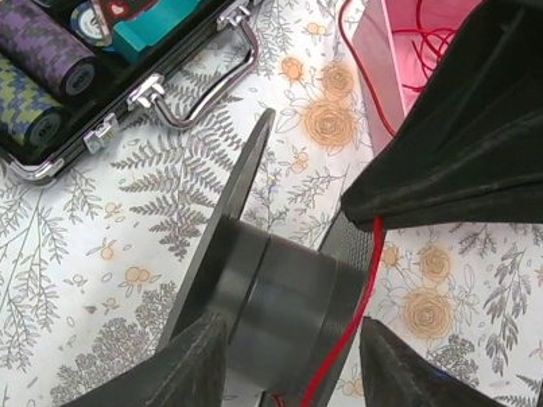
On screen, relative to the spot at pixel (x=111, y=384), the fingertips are higher.
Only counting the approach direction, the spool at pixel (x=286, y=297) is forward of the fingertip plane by 69 mm.
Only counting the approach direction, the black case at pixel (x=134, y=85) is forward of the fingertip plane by 252 mm.
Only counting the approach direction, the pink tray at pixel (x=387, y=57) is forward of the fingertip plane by 278 mm.
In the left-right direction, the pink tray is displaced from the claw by 64 mm to the right.
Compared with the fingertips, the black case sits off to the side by 116 mm to the left.
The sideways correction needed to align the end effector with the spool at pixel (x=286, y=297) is 5 mm to the left.
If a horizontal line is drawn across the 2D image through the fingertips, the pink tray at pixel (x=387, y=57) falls above it.
